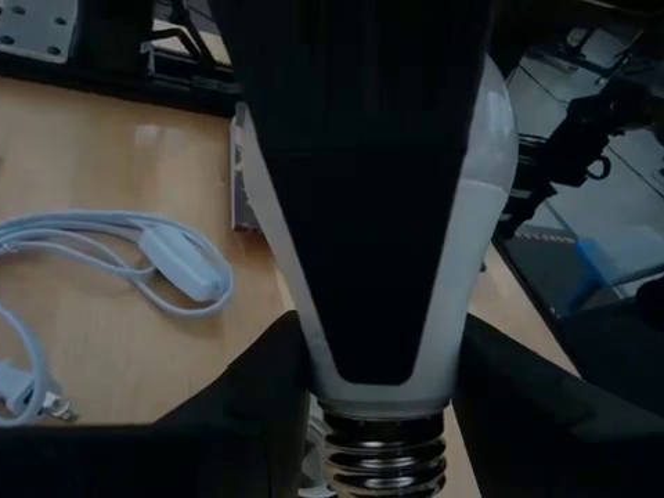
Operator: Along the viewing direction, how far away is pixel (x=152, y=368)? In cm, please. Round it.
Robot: 24 cm
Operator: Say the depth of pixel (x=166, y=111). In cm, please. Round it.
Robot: 40 cm
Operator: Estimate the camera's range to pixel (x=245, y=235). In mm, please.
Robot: 331 mm
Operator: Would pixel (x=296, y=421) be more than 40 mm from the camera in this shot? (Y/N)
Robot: Y
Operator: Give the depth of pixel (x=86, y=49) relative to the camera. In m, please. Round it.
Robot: 0.36 m
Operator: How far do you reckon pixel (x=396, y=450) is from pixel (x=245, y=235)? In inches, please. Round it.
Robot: 10 in
